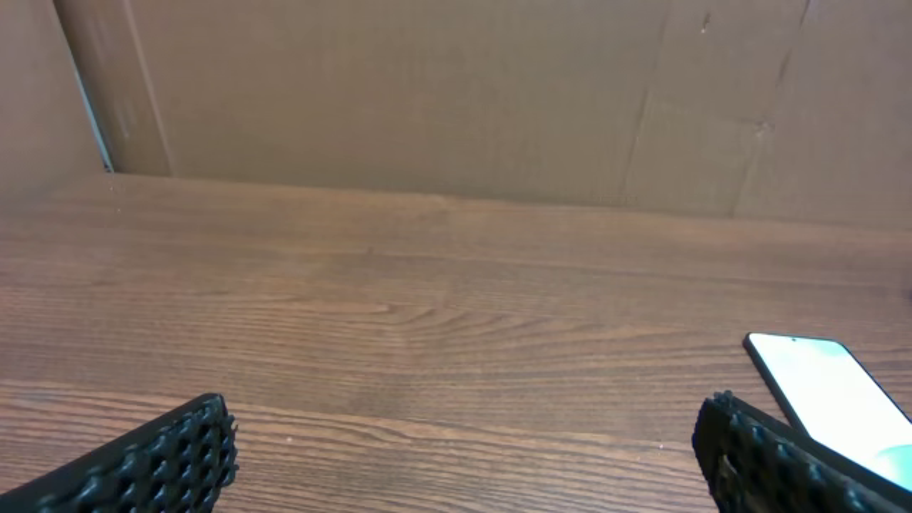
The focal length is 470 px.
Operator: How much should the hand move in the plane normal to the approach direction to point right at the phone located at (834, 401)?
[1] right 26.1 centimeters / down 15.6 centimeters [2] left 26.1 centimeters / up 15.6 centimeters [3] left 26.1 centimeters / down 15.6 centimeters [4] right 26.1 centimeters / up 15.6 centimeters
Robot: 1
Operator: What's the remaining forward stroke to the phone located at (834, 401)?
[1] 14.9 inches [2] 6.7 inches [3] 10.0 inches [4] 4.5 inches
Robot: 2
